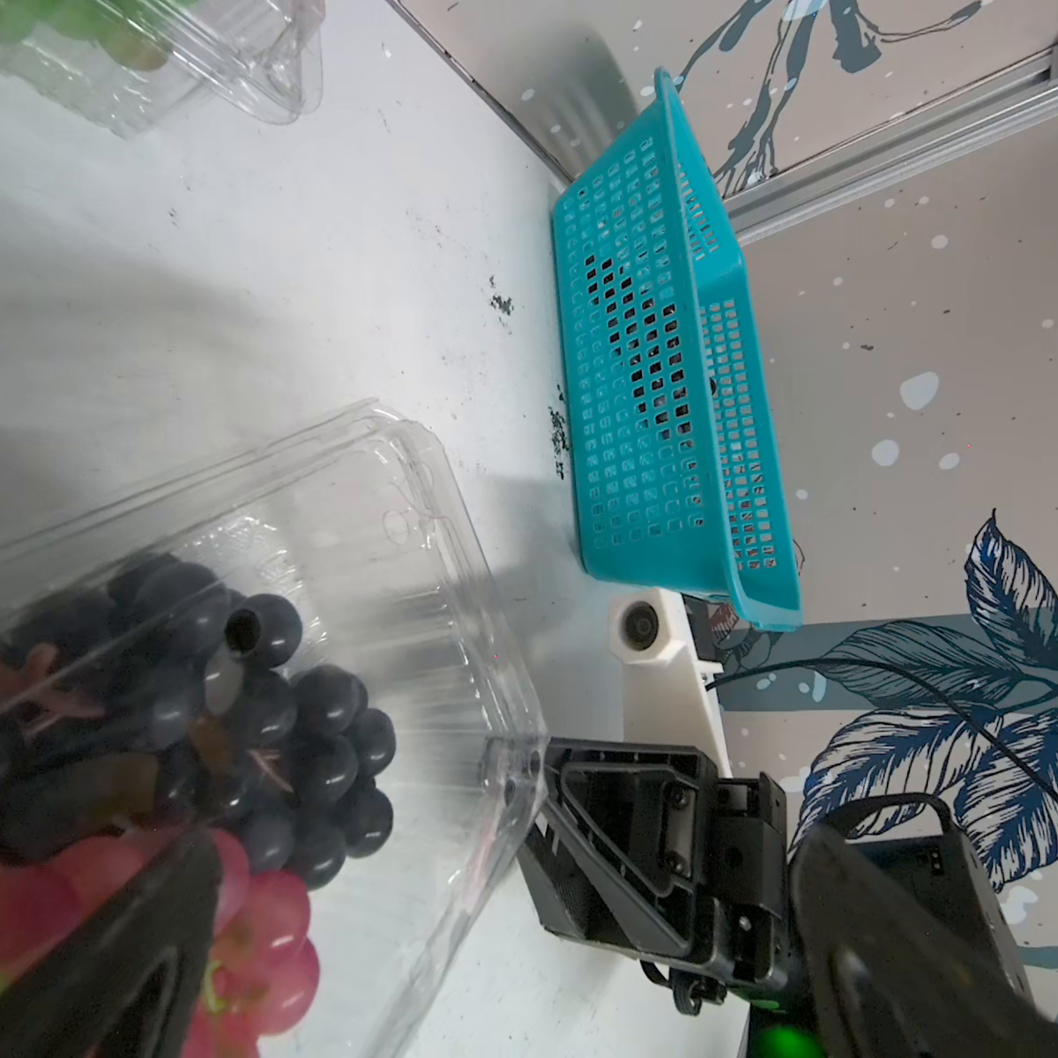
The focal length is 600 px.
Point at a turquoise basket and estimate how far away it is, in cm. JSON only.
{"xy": [673, 438], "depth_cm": 35.8}
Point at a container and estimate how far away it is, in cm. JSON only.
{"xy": [126, 60], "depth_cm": 15.6}
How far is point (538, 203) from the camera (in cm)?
45.3
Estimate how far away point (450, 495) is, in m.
0.29
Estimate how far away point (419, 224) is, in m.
0.31
